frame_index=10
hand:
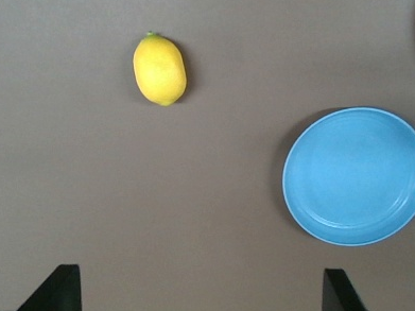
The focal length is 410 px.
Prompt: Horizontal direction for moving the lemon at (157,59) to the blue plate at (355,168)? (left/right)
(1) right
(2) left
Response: (1) right

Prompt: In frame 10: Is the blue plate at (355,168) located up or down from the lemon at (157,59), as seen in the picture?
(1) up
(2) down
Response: (2) down

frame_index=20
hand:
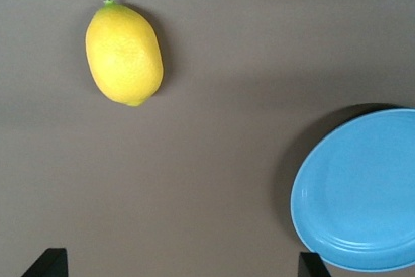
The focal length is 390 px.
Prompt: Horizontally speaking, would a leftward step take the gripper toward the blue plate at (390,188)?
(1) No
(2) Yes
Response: (1) No

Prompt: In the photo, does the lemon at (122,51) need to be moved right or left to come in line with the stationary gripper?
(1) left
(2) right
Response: (2) right

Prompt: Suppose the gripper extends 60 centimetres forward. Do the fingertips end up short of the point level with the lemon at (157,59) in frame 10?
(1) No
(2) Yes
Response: (1) No

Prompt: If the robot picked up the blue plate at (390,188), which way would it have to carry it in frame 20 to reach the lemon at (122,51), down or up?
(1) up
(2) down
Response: (1) up

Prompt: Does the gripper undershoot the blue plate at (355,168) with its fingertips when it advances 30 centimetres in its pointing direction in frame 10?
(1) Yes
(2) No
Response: (1) Yes

